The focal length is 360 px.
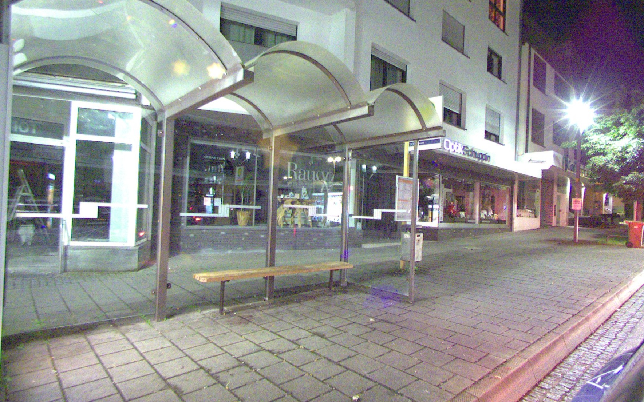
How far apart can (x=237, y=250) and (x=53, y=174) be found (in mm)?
10837

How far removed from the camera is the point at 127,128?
6900 millimetres

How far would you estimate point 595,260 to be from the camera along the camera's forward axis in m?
9.17

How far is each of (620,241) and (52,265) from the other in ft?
58.4

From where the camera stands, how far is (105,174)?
12.0 ft

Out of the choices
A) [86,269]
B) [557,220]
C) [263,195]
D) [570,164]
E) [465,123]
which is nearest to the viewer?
[86,269]

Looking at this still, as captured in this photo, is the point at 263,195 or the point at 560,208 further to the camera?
the point at 560,208

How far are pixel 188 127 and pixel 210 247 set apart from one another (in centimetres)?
291

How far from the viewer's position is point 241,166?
63.0 feet

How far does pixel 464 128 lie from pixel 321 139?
7.63 metres

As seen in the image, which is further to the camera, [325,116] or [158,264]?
[158,264]

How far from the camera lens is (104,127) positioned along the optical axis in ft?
26.5

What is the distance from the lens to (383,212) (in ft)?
18.2

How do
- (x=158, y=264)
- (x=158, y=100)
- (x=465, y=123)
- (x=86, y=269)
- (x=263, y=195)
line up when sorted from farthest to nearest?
1. (x=263, y=195)
2. (x=465, y=123)
3. (x=158, y=264)
4. (x=86, y=269)
5. (x=158, y=100)

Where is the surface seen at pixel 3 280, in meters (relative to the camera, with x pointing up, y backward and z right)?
(-1.17, -5.34, -4.88)

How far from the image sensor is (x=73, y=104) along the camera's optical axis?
21.1 ft

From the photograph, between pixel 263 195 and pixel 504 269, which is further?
pixel 263 195

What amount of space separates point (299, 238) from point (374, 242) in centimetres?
253

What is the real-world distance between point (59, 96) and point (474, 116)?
14.6 metres

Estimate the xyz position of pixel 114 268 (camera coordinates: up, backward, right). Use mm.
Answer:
(-1192, -6473, -3808)

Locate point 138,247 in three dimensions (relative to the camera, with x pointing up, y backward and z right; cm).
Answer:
(-83, -653, -340)

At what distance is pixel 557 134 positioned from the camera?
75.6 ft

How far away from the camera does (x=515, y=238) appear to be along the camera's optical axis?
14.9 meters
